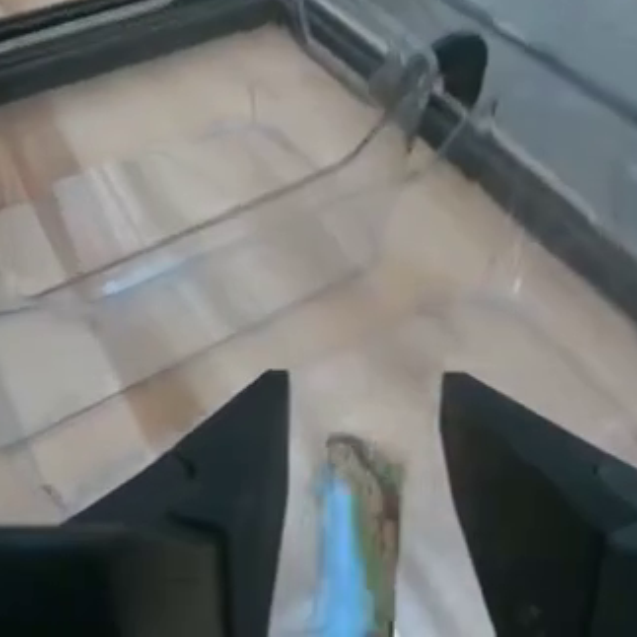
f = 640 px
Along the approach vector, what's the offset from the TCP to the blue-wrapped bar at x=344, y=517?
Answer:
0.091 m
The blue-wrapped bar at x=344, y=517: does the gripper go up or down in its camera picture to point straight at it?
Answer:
Down
